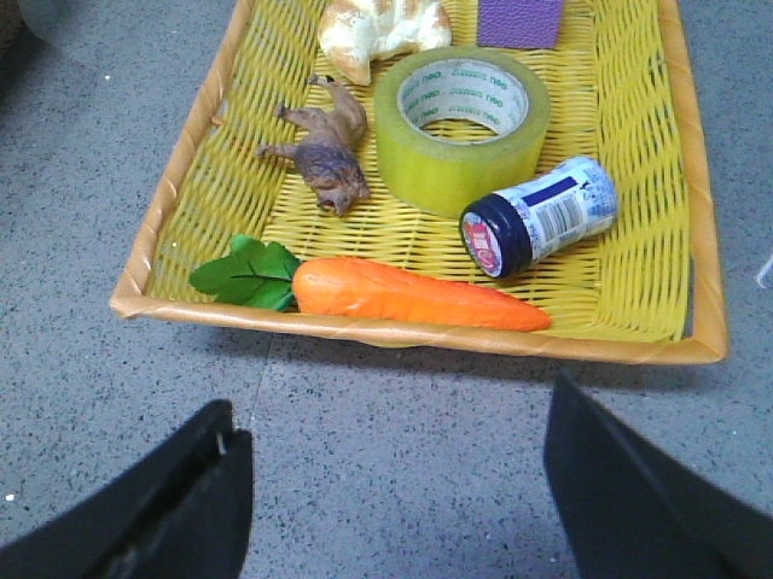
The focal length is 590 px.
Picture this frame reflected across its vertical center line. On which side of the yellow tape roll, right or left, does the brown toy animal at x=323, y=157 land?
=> right
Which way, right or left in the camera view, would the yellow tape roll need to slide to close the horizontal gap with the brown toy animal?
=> left
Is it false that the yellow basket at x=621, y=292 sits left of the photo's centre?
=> yes
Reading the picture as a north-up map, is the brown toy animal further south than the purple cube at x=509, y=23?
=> yes
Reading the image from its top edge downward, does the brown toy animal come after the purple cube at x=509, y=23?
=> yes
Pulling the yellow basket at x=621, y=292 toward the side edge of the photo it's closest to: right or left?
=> right
